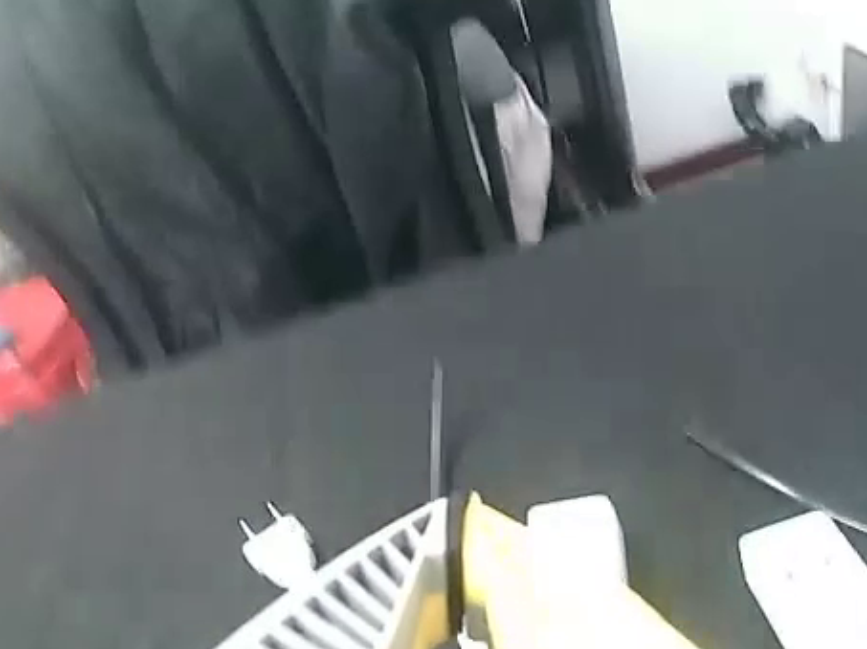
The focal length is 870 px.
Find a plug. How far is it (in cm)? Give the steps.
Location: (278, 550)
Edges: (251, 564), (305, 531)
Span in the image = √((305 − 251)² + (564 − 531)²) = 63 px
True span ≈ 2.3 cm
Depth = focal length × true span / span in the image = 870 × 2.3 / 63 = 31.8 cm
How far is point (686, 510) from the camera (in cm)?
29.3
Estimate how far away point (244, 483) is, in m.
0.35
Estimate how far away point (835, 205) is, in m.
0.39
